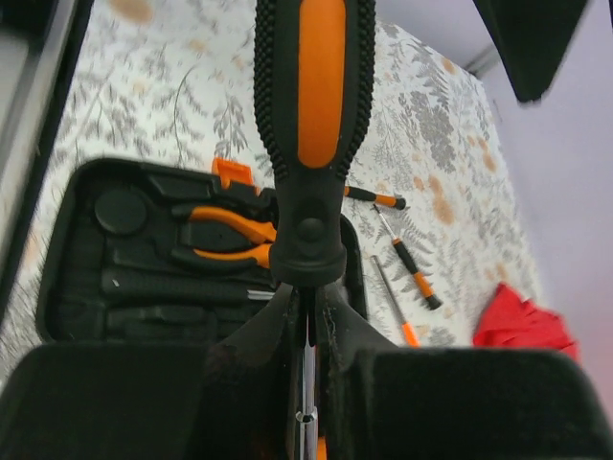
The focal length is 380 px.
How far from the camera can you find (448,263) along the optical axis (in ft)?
1.654

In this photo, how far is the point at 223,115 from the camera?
377mm

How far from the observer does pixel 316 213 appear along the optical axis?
10.1 cm

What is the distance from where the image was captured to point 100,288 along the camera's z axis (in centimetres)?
24.5

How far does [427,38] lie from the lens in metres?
0.770

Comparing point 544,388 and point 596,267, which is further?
point 596,267

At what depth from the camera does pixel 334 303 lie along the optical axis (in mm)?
107

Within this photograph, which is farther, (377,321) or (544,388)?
(377,321)

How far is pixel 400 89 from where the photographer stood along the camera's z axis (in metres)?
0.595

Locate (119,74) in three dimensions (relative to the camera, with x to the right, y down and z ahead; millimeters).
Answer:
(-168, -141, 327)

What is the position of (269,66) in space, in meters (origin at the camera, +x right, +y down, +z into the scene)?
(-0.009, -0.037, 0.083)

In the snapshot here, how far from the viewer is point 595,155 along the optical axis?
24.24 inches

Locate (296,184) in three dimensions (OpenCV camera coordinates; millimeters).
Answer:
(-3, -13, 97)

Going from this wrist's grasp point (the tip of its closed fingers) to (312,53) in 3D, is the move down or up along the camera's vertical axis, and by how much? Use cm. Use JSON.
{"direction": "up", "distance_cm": 5.7}

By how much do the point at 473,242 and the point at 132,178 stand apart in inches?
18.55

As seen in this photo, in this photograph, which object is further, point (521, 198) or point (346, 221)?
point (521, 198)

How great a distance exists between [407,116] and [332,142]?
1.750 feet

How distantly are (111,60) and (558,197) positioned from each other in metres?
0.698

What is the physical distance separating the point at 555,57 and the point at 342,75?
151 mm

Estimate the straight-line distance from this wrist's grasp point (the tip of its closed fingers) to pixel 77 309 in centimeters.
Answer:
17.7

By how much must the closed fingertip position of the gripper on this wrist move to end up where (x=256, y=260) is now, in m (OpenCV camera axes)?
(-0.043, 0.003, 0.160)

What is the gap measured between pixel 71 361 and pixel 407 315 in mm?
420

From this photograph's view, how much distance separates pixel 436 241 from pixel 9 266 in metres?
0.452

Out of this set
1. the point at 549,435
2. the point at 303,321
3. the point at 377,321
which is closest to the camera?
the point at 549,435

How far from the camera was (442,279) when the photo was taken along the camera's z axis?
484 mm

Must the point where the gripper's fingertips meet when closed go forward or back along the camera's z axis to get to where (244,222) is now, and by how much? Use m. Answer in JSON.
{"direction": "forward", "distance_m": 0.166}

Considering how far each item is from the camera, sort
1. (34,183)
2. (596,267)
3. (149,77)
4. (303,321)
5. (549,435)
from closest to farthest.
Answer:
(549,435) → (303,321) → (34,183) → (149,77) → (596,267)
